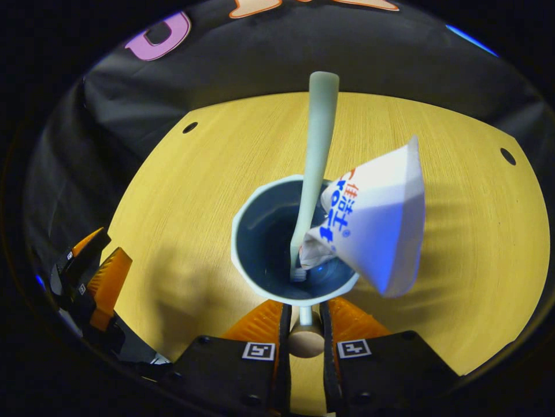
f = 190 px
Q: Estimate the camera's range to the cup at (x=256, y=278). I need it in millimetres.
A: I'd estimate 112 millimetres.
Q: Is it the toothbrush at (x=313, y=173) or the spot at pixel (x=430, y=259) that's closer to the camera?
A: The toothbrush at (x=313, y=173) is closer.
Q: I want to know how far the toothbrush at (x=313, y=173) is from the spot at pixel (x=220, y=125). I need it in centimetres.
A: Somewhere around 43.1 centimetres.
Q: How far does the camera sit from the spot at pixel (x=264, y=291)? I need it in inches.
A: 4.0 inches, roughly.
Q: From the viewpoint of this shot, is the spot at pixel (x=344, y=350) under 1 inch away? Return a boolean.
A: false
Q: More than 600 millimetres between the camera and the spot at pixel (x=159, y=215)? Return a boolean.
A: false
